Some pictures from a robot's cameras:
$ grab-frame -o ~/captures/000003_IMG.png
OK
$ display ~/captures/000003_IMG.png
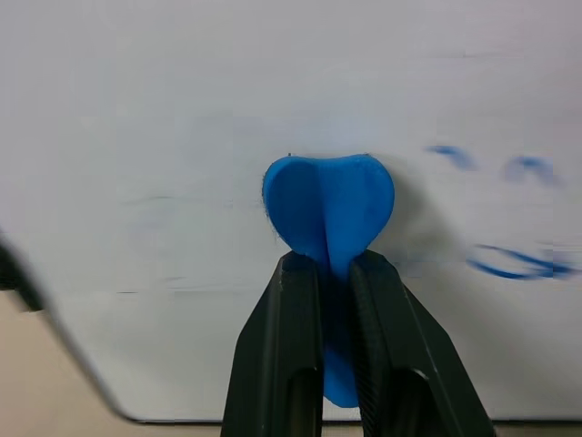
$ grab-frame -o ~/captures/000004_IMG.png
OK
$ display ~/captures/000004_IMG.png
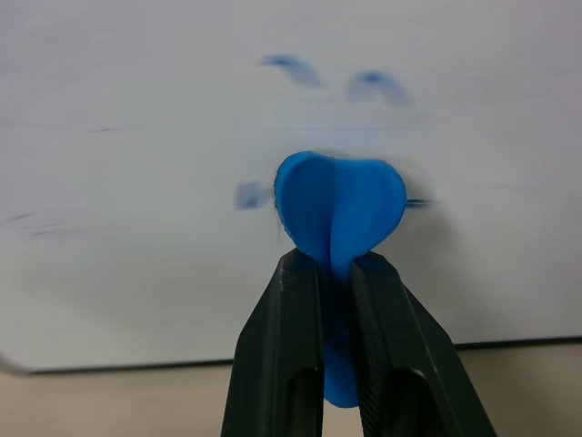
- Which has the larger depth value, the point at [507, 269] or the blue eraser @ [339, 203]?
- The point at [507, 269] is the more distant one.
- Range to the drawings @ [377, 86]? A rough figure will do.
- I'd say 88 mm.
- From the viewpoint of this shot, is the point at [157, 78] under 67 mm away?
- no
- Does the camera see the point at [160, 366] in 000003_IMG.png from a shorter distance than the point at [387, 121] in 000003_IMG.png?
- no
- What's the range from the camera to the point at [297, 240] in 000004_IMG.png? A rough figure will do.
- The camera is 88 mm from the point at [297, 240] in 000004_IMG.png.
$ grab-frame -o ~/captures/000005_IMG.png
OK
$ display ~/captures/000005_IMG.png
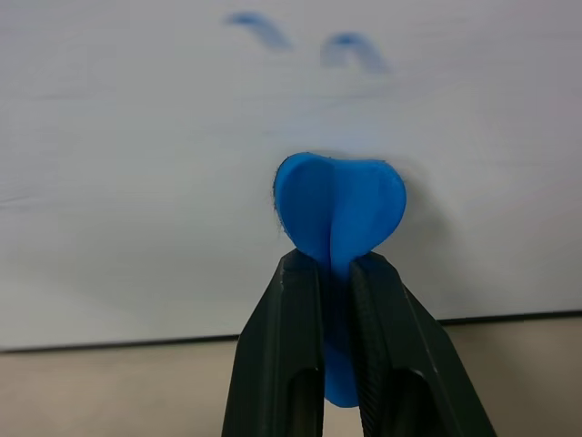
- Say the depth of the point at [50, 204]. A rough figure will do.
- The camera is 105 mm from the point at [50, 204].
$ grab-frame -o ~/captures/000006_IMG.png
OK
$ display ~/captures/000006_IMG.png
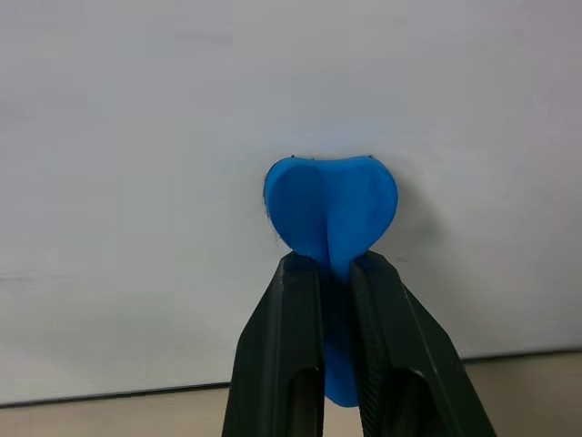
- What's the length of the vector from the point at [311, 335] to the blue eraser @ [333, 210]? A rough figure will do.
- About 32 mm, straight-line.
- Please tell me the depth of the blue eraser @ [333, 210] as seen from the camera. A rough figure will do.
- It's about 85 mm away.
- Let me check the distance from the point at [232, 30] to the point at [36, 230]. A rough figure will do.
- roughly 81 mm
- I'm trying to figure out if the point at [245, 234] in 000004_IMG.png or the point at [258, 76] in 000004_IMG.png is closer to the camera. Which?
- The point at [258, 76] in 000004_IMG.png is closer to the camera.
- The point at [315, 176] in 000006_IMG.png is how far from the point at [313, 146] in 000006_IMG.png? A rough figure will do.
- It's about 15 mm.
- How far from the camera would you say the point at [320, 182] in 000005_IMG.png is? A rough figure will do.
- Estimated at 86 mm.
